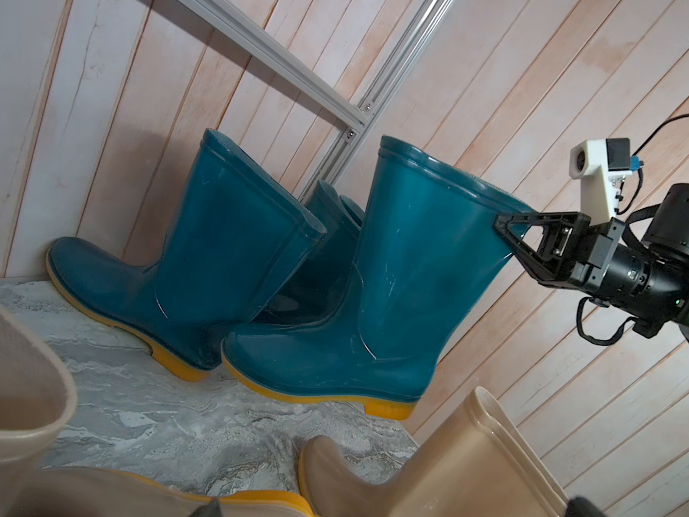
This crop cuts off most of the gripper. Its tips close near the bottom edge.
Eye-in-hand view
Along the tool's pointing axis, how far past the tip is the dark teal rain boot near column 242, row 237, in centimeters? The dark teal rain boot near column 242, row 237: 34.5cm.
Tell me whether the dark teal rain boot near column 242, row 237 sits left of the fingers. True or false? True.
